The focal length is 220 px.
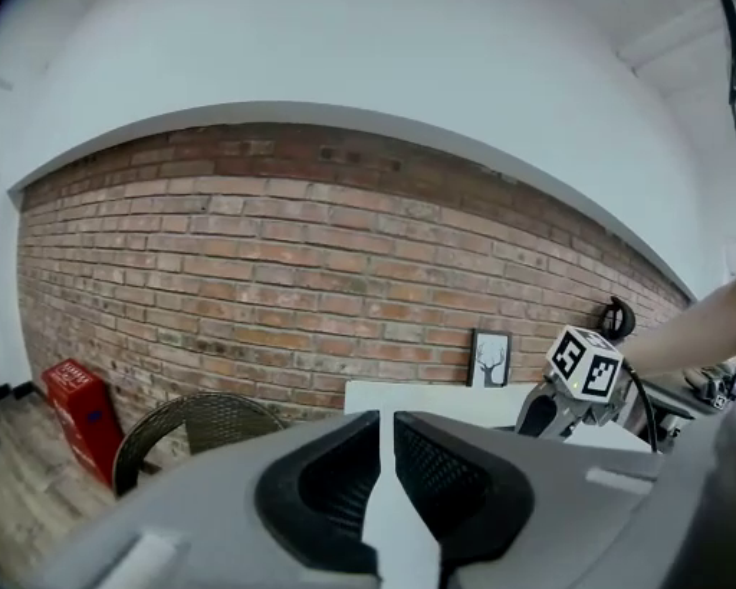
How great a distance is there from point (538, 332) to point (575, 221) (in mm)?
470

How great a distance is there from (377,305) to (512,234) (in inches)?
19.32

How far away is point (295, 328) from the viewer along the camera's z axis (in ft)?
1.94

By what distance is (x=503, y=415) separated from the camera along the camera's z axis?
46.5 centimetres

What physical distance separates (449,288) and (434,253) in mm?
110

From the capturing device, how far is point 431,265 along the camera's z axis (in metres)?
0.59

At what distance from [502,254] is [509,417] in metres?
0.49

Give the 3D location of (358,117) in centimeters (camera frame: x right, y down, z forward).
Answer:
(-3.2, -42.2, 44.0)

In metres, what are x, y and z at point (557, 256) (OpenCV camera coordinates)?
(0.679, -0.149, 0.613)

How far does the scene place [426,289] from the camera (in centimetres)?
60.1

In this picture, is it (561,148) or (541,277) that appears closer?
(561,148)

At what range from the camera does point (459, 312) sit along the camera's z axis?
612 millimetres

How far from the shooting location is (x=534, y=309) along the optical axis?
62.6 centimetres

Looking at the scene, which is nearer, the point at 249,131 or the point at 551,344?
the point at 249,131

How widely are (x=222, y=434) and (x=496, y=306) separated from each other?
0.93 meters

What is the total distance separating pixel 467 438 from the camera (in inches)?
2.67

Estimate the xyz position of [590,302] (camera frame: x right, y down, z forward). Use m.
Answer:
(0.927, 0.021, 0.640)

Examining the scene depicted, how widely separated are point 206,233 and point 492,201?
33.83 inches

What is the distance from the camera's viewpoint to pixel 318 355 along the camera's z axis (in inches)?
23.75

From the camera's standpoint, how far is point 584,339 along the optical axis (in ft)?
0.62

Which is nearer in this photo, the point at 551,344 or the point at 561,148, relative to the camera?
the point at 561,148
